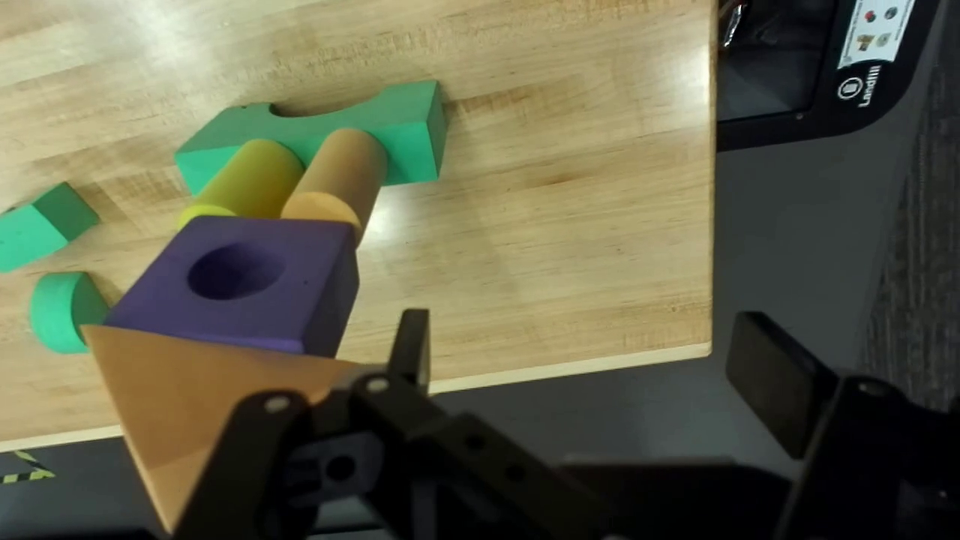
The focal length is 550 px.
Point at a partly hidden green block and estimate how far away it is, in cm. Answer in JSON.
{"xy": [68, 304], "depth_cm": 45.3}
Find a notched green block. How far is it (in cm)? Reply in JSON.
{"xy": [41, 226], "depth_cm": 39.8}
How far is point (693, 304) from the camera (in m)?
0.47
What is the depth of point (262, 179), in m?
0.28
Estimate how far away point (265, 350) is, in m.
0.19
